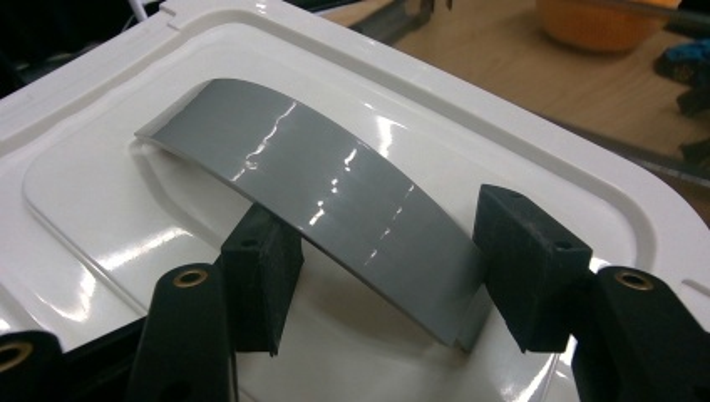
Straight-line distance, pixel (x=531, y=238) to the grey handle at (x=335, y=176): 44mm.
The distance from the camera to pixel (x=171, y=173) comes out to 126mm.
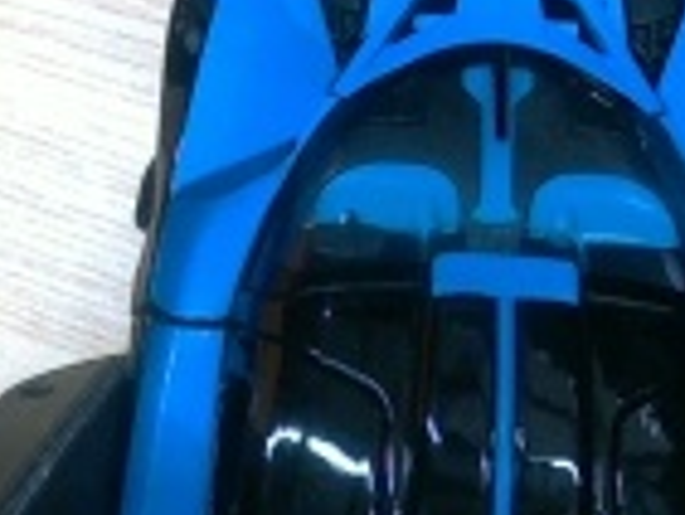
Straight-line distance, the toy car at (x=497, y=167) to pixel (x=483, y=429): 23mm.
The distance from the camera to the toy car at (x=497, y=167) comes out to 84mm.
